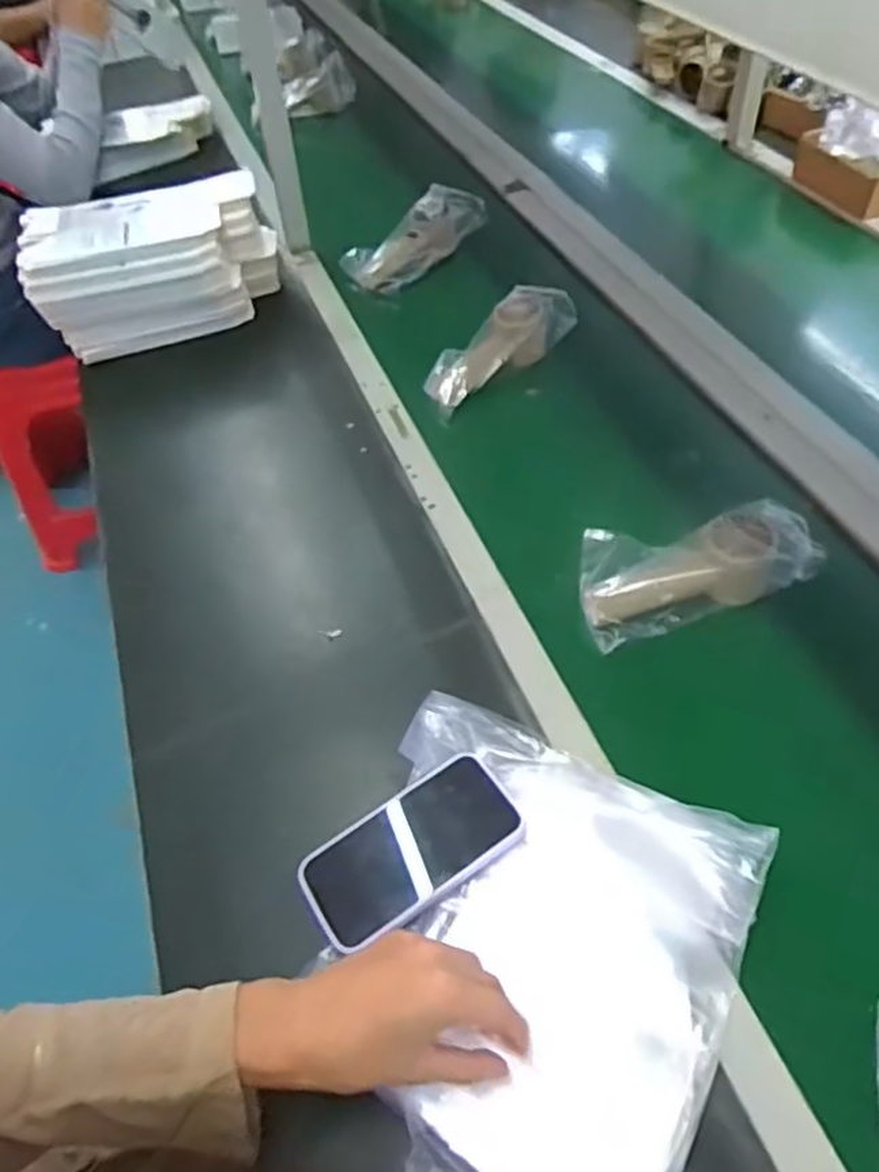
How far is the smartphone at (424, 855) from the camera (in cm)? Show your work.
Edges: (315, 918), (502, 790)
Physical size across the line of sight ~ 15.5 cm
Apparent size = sqrt((502 - 315)**2 + (918 - 790)**2) = 227 px
Focal length ~ 780 px
Depth = focal length * physical size / apparent size = 780 * 15.5 / 227 = 53.3 cm
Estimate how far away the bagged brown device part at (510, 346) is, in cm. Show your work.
Edges: (437, 408), (566, 292)
Physical size across the line of sight ~ 19.5 cm
Apparent size = sqrt((566 - 437)**2 + (408 - 292)**2) = 173 px
Depth = focal length * physical size / apparent size = 780 * 19.5 / 173 = 87.9 cm
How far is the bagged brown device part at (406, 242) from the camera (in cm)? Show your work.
Edges: (356, 288), (474, 195)
Physical size across the line of sight ~ 20.1 cm
Apparent size = sqrt((474 - 356)**2 + (288 - 195)**2) = 150 px
Depth = focal length * physical size / apparent size = 780 * 20.1 / 150 = 104.5 cm
